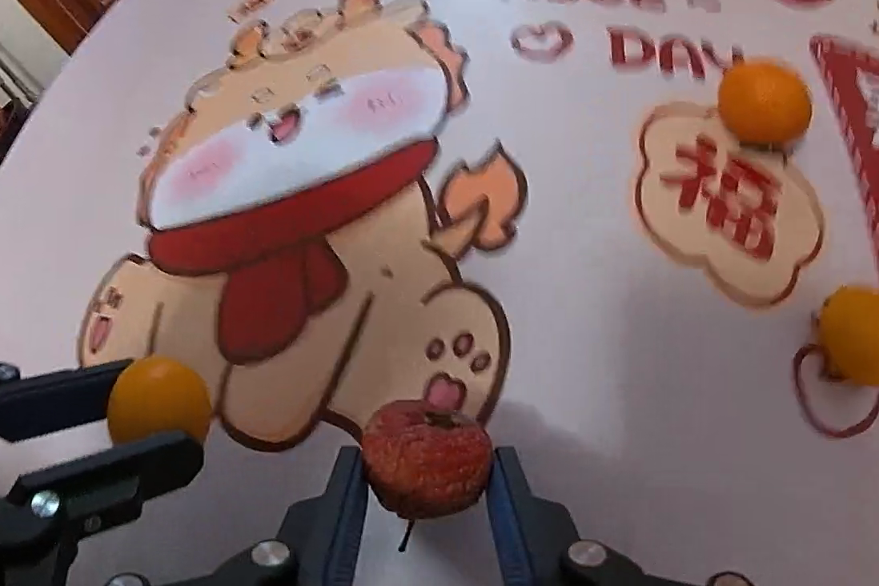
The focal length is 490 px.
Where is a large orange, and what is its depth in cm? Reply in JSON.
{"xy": [764, 98], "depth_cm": 13.2}
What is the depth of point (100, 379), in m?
0.12
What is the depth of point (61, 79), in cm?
34.6
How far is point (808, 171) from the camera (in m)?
0.15
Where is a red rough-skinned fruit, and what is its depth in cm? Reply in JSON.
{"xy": [426, 459], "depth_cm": 10.8}
